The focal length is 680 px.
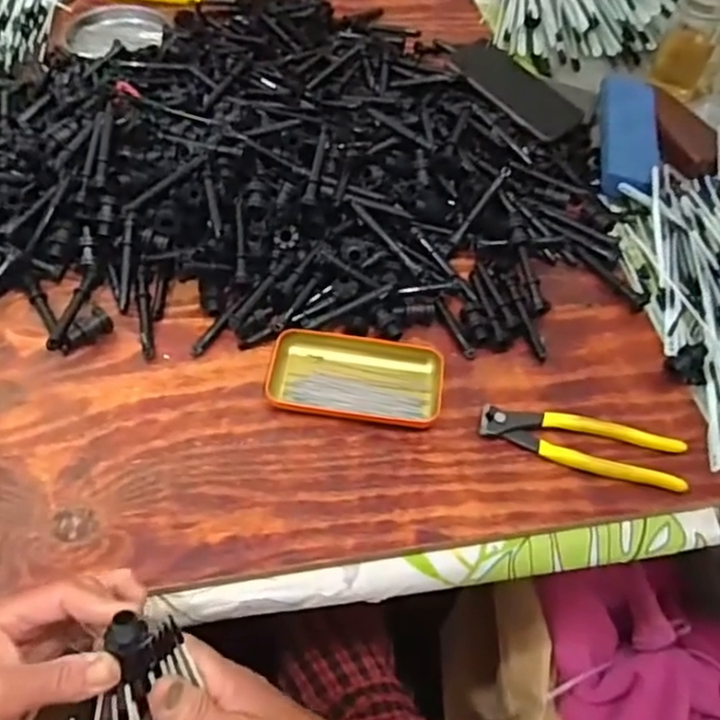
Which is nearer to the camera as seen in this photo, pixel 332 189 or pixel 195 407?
pixel 195 407

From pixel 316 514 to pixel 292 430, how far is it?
0.245ft

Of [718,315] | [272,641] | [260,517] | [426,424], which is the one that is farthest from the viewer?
[272,641]

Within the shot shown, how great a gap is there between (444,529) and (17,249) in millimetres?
457

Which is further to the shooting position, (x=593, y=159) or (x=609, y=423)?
(x=593, y=159)

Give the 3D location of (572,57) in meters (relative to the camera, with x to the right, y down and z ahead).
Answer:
(0.296, -0.421, 0.946)

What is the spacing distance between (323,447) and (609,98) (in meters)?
0.55

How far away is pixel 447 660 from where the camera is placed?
104.3cm

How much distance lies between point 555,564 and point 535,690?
13.20 inches

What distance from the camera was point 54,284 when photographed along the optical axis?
63.3cm

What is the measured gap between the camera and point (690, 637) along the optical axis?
85.1 centimetres

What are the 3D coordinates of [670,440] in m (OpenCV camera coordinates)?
(0.258, 0.067, 0.562)

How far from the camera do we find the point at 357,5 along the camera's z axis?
999 mm

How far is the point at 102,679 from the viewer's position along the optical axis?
366 millimetres

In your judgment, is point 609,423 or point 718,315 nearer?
point 609,423

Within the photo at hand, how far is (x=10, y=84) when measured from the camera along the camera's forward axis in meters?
0.77

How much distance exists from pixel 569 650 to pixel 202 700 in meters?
0.55

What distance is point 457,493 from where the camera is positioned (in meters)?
0.54

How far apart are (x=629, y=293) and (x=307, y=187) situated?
0.33m

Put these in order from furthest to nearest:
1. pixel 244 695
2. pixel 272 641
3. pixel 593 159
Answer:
pixel 593 159, pixel 272 641, pixel 244 695

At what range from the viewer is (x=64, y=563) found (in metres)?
0.48

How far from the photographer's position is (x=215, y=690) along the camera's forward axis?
1.304ft

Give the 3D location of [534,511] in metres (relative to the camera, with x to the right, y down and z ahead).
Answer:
(0.137, 0.119, 0.532)
